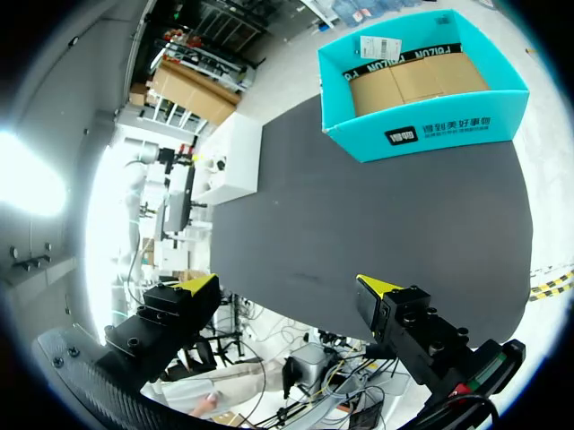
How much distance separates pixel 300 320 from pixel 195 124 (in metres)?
5.73

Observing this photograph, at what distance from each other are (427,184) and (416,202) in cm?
4.4

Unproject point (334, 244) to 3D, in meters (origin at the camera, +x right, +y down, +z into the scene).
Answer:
(0.111, 0.080, 0.437)

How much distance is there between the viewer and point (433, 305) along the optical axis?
9.69 inches

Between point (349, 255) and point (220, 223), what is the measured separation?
0.68 m

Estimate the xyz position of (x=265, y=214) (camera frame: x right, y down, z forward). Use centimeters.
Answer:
(-7.6, 1.3, 64.0)

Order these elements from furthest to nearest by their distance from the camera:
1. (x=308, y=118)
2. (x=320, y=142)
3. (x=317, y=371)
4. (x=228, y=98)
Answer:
(x=228, y=98)
(x=317, y=371)
(x=308, y=118)
(x=320, y=142)

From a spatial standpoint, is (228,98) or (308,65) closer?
(308,65)

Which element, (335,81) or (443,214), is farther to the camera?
(335,81)

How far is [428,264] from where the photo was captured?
275 mm

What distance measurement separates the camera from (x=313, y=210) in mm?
497

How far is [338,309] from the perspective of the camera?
393 millimetres

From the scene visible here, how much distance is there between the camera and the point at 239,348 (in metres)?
1.77

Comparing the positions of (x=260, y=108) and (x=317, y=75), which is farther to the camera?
(x=260, y=108)

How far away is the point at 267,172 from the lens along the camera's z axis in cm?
66.9

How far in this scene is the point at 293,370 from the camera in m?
0.91

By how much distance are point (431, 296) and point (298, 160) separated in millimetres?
506

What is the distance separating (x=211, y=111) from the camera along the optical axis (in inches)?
120.99

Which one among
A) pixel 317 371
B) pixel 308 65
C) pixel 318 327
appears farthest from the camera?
pixel 308 65

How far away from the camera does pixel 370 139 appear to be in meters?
0.31

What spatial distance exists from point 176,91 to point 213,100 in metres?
0.77

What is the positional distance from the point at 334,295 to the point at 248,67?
381.7 centimetres

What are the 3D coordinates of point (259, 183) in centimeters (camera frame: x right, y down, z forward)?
(-10.3, -10.1, 69.3)
